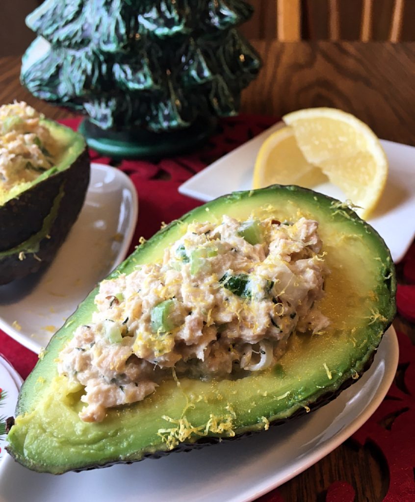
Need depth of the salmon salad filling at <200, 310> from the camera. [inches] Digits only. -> 8.0
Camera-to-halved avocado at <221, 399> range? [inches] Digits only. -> 8.0
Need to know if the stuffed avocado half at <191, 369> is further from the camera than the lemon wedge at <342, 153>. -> Nope.
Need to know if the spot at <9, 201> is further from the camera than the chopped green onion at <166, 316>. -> Yep.
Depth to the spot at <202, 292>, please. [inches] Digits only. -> 8.1
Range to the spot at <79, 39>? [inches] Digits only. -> 13.7
